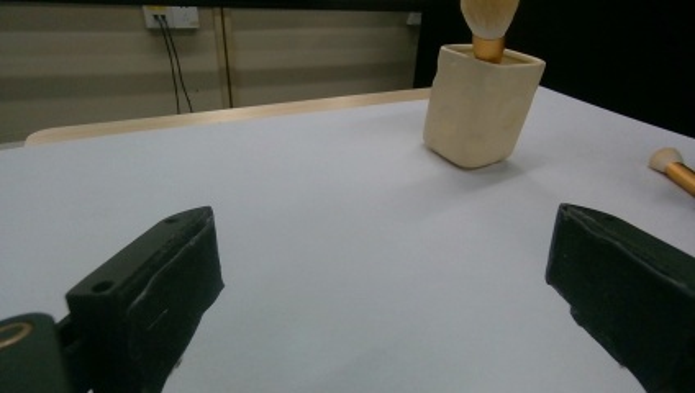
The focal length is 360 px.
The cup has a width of 98 mm.
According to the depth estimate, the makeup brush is 390 mm from the camera.
